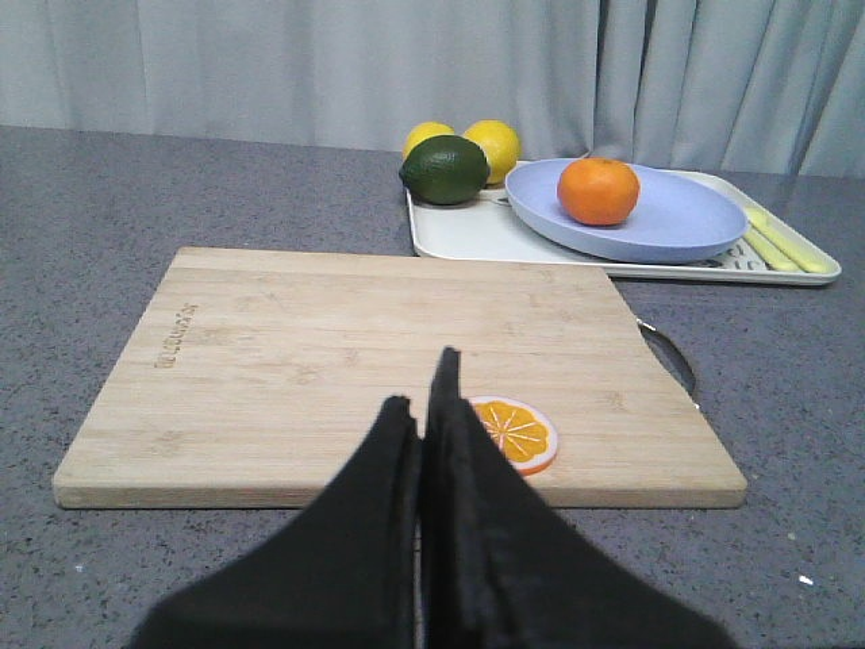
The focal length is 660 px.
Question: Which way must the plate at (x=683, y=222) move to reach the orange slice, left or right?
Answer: left

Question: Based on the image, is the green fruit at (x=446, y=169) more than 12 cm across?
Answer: no

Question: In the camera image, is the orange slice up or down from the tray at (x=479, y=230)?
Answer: down

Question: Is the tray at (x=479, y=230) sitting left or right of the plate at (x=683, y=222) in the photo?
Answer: left

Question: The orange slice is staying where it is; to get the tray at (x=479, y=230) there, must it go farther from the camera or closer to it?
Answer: closer

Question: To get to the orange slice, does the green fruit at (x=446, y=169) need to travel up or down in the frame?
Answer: down

